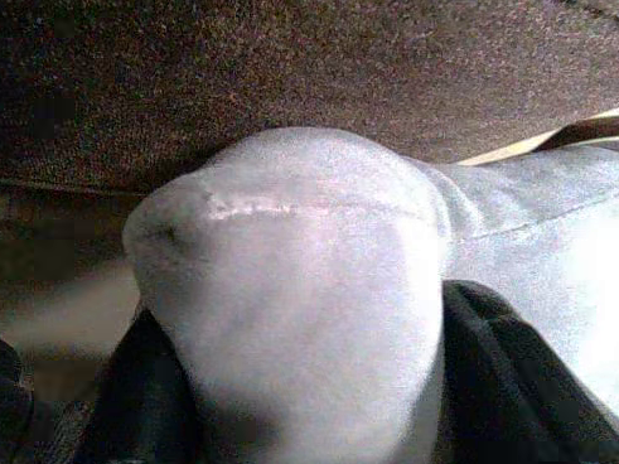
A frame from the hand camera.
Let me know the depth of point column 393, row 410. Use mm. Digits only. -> 70
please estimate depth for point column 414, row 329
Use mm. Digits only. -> 73
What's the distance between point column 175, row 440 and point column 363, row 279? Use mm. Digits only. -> 33
